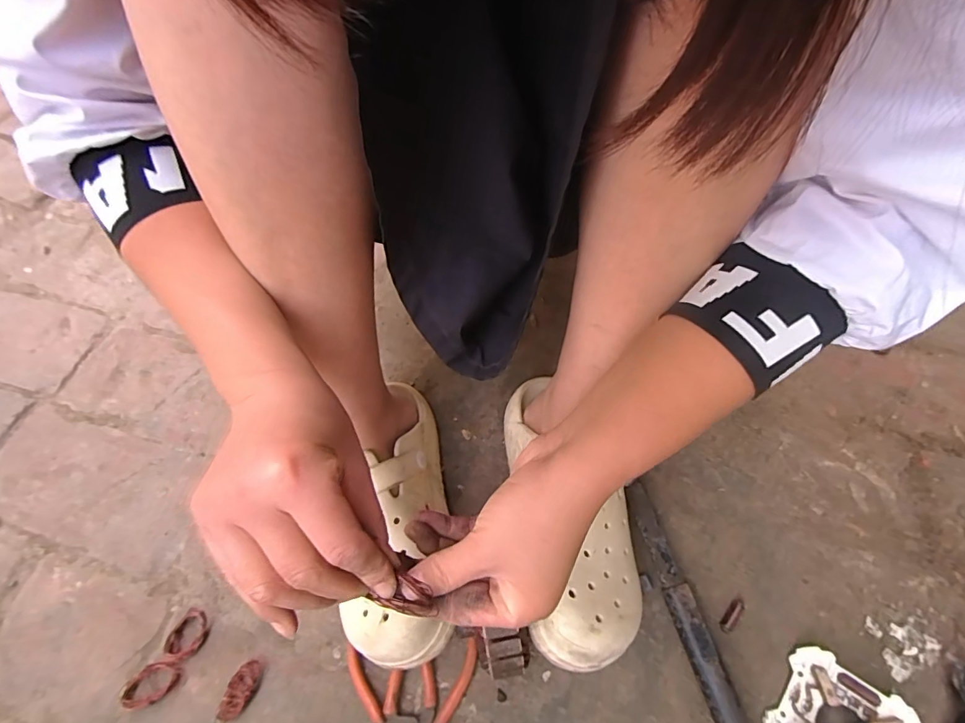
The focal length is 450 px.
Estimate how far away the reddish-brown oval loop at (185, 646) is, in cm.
39.4
